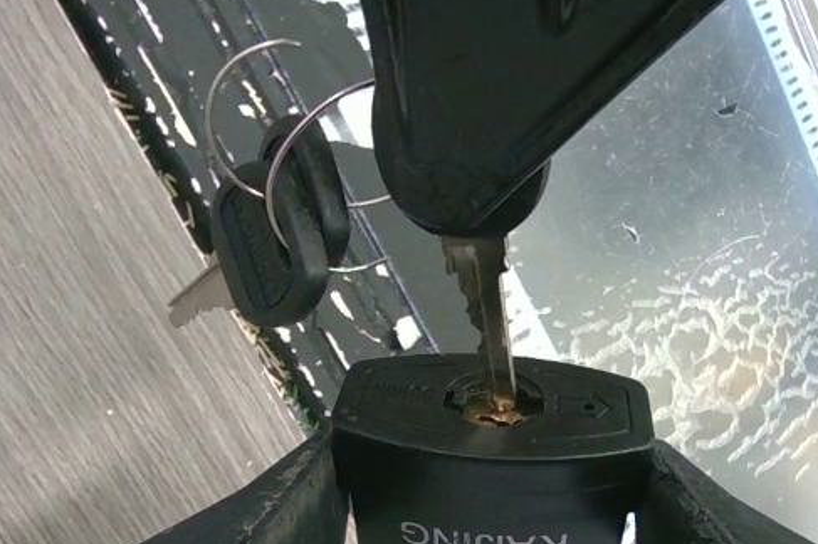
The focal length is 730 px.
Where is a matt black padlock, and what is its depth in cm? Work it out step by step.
Location: (492, 506)
Endpoints: (355, 515), (625, 515)
Span in the image = 625 - 355 = 270 px
Real span ≈ 4.9 cm
Depth = focal length * real span / span in the image = 730 * 4.9 / 270 = 13.2 cm
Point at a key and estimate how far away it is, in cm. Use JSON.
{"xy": [472, 254], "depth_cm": 11.3}
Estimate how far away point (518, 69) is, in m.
0.088
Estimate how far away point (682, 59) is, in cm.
48.8
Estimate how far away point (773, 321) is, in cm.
50.8
